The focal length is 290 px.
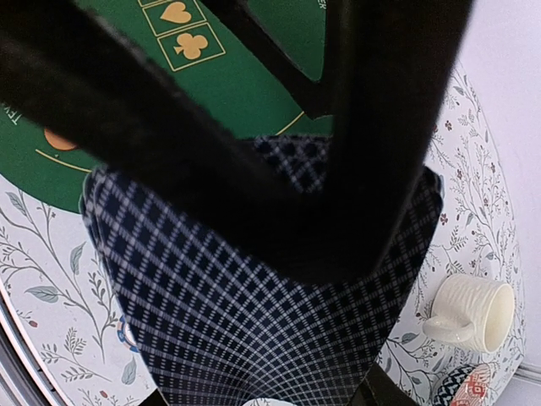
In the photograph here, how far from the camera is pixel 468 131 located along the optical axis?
0.383 m

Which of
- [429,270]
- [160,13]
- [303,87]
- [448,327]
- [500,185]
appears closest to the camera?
[303,87]

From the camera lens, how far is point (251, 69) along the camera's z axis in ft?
0.854

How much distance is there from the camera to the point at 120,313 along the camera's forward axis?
0.664 ft

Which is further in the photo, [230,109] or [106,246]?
[230,109]

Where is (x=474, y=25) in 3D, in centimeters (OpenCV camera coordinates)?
(34.8, -30.1, 34.5)

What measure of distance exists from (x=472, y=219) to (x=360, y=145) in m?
0.442

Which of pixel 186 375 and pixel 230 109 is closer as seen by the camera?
pixel 186 375

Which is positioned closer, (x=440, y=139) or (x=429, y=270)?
(x=429, y=270)

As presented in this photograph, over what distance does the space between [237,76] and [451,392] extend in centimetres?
44.9

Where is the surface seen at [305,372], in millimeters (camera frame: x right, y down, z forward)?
(8, 43, 63)

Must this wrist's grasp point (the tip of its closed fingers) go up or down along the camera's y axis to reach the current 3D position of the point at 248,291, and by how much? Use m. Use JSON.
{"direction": "up", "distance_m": 0.036}

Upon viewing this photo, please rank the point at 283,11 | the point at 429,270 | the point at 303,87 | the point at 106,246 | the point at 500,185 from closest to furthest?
the point at 106,246 → the point at 303,87 → the point at 283,11 → the point at 429,270 → the point at 500,185

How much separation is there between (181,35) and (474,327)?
1.437 feet

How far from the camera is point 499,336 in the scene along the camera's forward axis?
0.263 metres

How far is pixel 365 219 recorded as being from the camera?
4.4 centimetres

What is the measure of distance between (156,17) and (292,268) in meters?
0.291

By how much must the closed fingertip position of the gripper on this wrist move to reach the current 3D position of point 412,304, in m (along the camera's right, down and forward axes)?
(0.168, 0.073, 0.212)

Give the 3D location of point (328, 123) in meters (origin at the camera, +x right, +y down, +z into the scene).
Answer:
(0.058, -0.079, 0.283)

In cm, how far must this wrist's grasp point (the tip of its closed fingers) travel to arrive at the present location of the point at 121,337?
17.7

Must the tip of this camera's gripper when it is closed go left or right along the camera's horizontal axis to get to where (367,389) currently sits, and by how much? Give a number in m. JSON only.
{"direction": "right", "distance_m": 0.023}

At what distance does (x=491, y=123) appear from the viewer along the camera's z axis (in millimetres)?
404

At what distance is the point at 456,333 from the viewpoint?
9.67 inches

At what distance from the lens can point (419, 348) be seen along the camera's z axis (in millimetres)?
307

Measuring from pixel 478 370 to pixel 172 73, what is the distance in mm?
547

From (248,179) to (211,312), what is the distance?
27mm

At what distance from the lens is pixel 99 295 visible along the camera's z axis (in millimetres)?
198
